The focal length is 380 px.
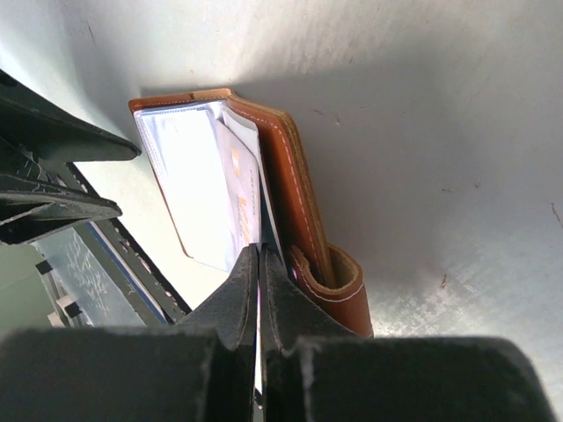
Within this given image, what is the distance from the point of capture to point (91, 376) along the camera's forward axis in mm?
30

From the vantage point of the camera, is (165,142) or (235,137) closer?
(235,137)

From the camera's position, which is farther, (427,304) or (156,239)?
(156,239)

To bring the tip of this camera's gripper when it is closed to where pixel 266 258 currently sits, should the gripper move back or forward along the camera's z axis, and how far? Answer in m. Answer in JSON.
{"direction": "back", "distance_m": 0.024}

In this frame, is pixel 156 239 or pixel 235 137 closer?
pixel 235 137

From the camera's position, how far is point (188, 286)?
29.1 centimetres

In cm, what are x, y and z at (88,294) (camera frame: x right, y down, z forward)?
(-32.8, 14.2, 62.4)

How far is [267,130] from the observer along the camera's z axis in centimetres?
13.3

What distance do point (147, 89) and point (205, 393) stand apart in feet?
0.659

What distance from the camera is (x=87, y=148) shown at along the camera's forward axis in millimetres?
233

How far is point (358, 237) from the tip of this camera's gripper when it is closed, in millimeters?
38

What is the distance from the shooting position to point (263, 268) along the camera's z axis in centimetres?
11.6

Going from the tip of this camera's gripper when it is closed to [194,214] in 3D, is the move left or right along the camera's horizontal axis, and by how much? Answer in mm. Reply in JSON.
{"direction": "left", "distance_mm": 41}

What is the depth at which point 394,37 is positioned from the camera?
103 millimetres

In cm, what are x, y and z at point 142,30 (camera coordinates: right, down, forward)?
(-6.8, -8.8, 18.0)

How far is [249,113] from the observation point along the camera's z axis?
0.138 meters

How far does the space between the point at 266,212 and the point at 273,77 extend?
49mm

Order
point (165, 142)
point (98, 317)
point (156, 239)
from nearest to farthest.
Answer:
point (165, 142)
point (156, 239)
point (98, 317)

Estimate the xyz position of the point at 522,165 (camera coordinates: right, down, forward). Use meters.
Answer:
(0.060, -0.011, 0.096)

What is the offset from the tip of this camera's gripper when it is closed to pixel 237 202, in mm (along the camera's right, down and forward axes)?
(-12, -21, 23)

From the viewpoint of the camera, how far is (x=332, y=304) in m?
0.127

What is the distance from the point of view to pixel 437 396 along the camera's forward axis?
0.099ft

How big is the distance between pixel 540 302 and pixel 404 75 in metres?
0.074

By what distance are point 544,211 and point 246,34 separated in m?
0.109

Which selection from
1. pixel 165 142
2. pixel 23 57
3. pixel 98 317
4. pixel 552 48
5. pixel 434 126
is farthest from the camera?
pixel 98 317

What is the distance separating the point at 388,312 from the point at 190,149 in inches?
4.70

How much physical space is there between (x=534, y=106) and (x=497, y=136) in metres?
0.010
